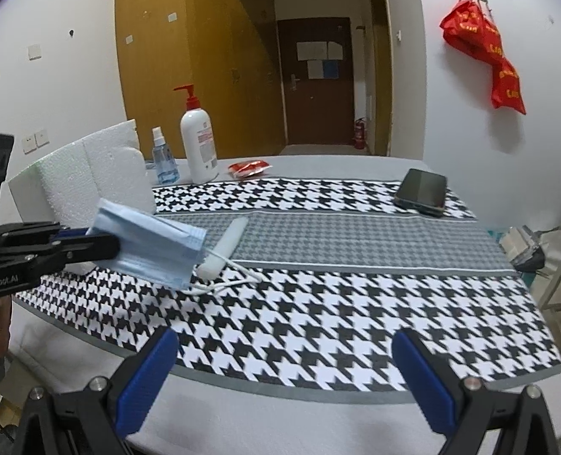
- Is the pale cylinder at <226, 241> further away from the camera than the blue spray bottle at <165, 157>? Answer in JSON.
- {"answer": false}
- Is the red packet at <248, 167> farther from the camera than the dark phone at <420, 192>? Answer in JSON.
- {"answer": true}
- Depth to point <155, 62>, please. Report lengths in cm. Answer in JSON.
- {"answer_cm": 124.9}
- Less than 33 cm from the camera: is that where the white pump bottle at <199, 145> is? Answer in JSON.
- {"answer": false}
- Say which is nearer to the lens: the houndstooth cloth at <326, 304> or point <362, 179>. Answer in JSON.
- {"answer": "houndstooth cloth at <326, 304>"}
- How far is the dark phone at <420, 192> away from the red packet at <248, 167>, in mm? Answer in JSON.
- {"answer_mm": 298}
